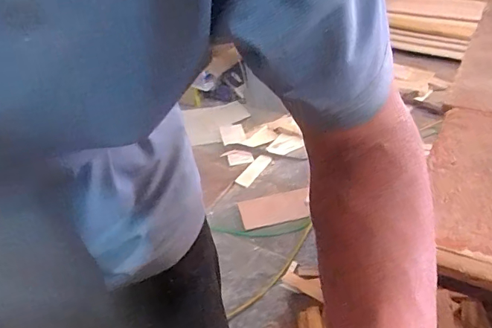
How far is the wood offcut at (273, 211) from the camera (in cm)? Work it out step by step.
Edges: (240, 217), (309, 201)
Real size: about 25.3 cm
Size in the image = sqrt((309 - 240)^2 + (217 - 201)^2) = 71 px
Focal length: about 440 px
Distance from the camera = focal length * real size / size in the image = 440 * 25.3 / 71 = 156.8 cm
